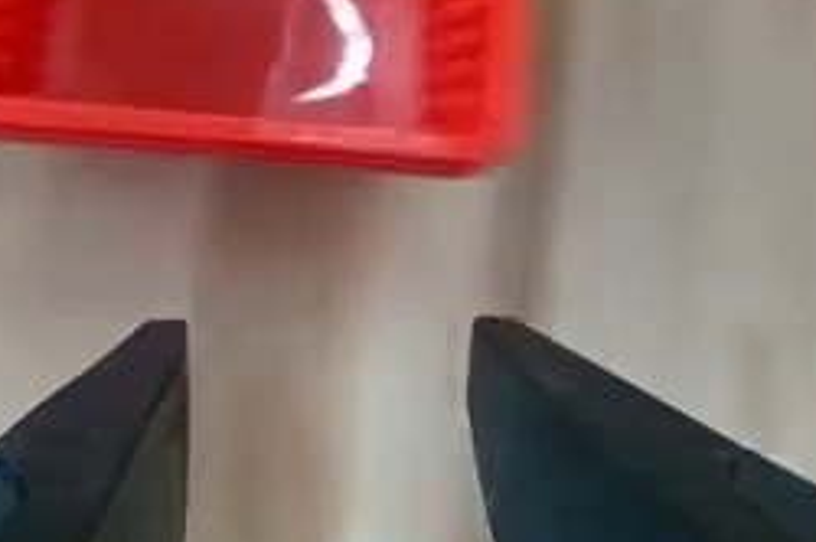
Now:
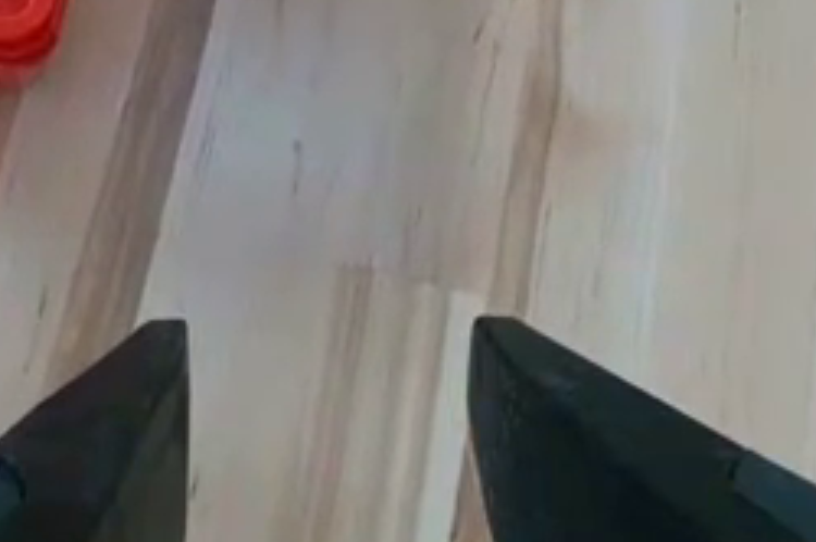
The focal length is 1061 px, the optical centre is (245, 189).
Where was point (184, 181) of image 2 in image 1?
[567, 254]
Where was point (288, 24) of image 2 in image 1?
[651, 76]
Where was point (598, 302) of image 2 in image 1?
out of view
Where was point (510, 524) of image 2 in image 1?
on the gripper
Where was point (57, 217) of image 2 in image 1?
[442, 302]
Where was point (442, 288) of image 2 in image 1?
out of view
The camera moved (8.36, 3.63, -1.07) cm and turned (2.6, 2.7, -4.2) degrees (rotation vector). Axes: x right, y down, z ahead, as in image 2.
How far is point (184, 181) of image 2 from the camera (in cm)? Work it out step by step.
Match in image 1: (567, 254)
Lens distortion: small
With the camera's turn undone = (567, 254) rotated by (-2.6, -2.7, 4.2) degrees = (507, 323)
Shift in x = 507 - 184 = 323 px
Pixels from centre = 507 - 245 = 262 px
Depth = (focal length × move right - pixels from centre × move ahead) / shift = (1061 × 8.36 - 262 × (-1.07)) / 323 = (8869.96 - (-280.34)) / 323 = 9150.3 / 323 = 28.3 cm
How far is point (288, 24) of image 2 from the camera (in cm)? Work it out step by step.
Match in image 1: (651, 76)
Lens distortion: small
With the camera's turn undone = (651, 76) rotated by (-2.6, -2.7, 4.2) degrees = (599, 154)
Shift in x = 599 - 288 = 311 px
Pixels from centre = 599 - 245 = 354 px
Depth = (focal length × move right - pixels from centre × move ahead) / shift = (1061 × 8.36 - 354 × (-1.07)) / 311 = (8869.96 - (-378.78)) / 311 = 9248.74 / 311 = 29.7 cm
